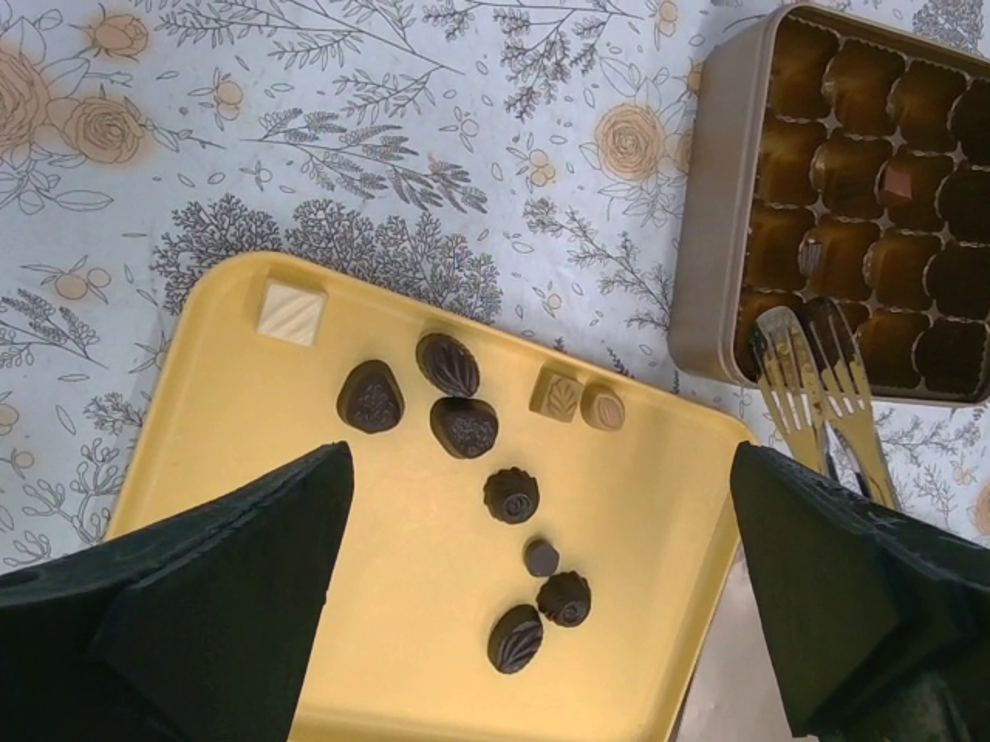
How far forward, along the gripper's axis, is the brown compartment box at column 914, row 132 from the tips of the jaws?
Roughly 25.0 cm.
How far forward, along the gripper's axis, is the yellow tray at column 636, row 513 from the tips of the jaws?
Roughly 10.0 cm.
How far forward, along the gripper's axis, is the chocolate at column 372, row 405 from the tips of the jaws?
Roughly 10.5 cm.
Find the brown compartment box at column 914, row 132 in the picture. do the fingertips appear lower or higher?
Lower.
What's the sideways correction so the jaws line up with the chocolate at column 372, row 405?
Left: 8.2 cm.
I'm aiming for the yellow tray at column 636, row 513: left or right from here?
Right.
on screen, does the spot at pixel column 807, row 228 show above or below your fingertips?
Above.
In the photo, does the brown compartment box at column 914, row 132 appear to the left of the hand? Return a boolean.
False
